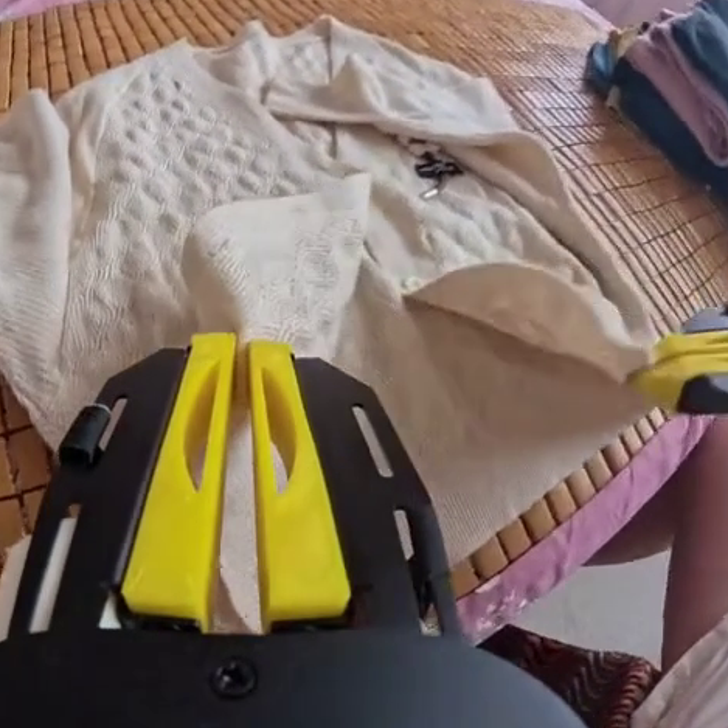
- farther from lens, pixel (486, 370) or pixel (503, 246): Pixel (503, 246)
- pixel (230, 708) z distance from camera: 4.4 cm
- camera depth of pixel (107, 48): 45.8 cm
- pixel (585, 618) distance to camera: 101.7 cm
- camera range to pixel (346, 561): 7.0 cm
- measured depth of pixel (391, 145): 49.8 cm
